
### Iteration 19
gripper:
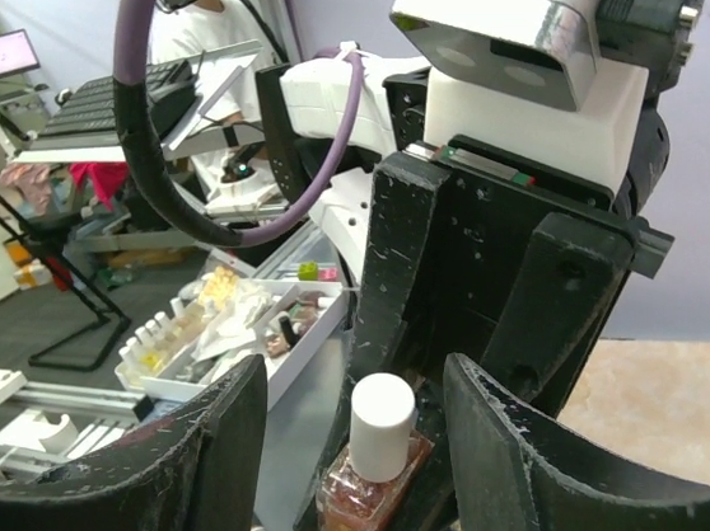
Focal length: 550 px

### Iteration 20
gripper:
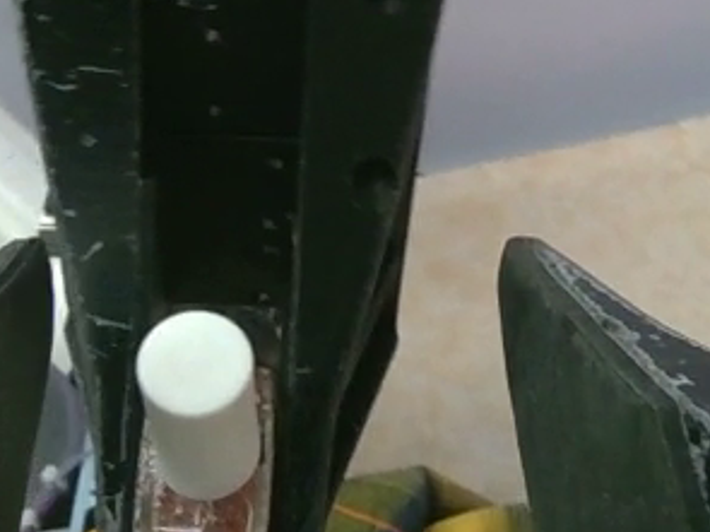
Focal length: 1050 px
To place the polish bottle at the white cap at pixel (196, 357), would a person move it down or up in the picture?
up
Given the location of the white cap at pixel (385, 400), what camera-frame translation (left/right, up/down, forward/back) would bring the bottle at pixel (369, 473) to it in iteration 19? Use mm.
right by 4 millimetres / up by 23 millimetres / back by 15 millimetres
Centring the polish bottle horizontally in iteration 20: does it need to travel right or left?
right
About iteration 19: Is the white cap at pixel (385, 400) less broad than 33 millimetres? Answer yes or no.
yes
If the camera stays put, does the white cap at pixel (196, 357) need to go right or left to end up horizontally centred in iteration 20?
right
